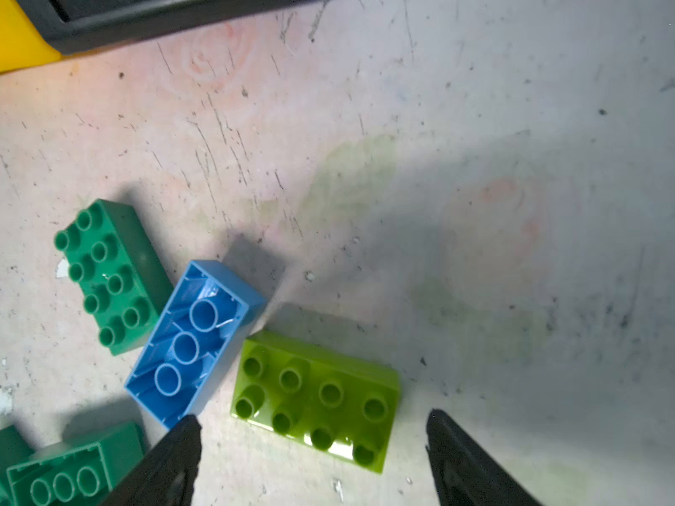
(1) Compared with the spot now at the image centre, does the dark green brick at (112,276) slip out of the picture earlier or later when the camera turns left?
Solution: later
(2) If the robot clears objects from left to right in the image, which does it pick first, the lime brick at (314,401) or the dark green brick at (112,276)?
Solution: the dark green brick
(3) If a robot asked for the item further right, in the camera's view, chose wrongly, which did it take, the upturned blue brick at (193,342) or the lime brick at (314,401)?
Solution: the upturned blue brick
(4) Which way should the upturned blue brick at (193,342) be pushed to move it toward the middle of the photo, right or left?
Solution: right
